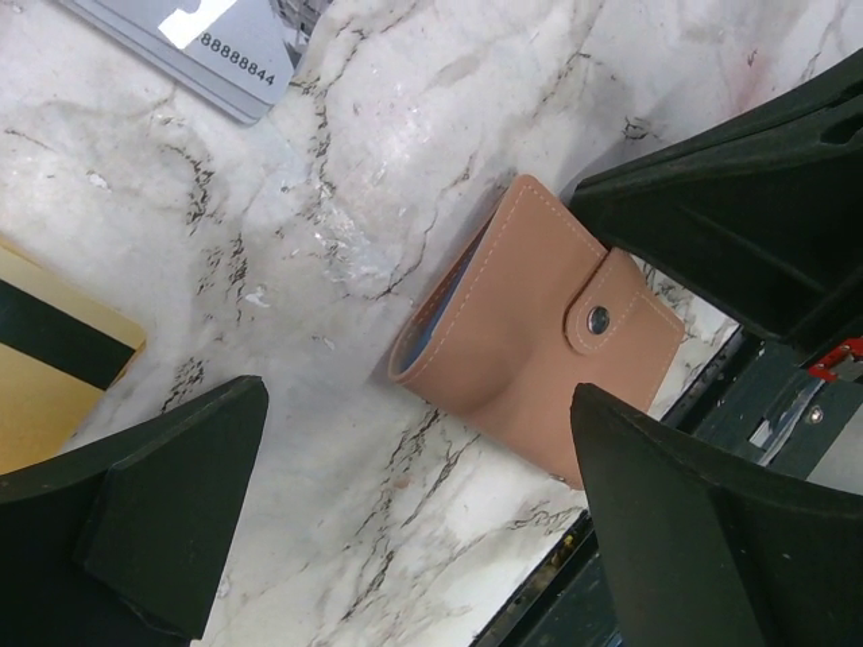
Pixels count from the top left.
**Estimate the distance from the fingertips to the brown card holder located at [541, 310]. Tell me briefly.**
5.1 cm in a straight line.

